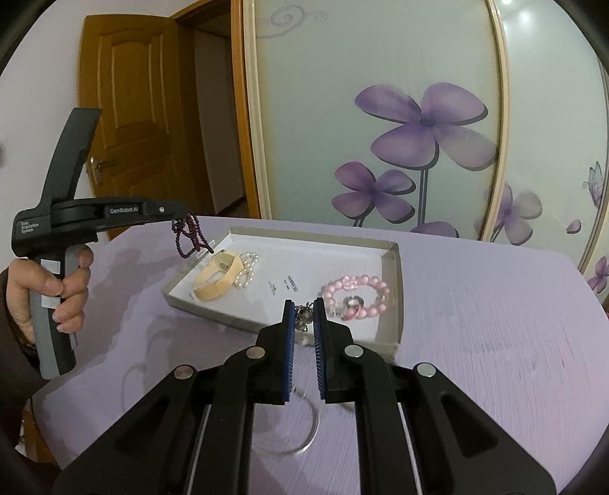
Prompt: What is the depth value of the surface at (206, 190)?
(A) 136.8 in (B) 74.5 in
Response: B

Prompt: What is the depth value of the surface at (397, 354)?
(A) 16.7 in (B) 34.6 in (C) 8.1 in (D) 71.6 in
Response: C

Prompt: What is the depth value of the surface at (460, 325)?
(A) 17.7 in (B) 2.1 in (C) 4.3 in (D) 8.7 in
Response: D

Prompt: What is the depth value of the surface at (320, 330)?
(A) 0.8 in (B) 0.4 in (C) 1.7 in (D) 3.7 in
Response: D

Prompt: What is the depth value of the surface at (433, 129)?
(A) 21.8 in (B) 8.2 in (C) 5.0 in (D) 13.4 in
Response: A

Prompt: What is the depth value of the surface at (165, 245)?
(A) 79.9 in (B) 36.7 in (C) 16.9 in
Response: C

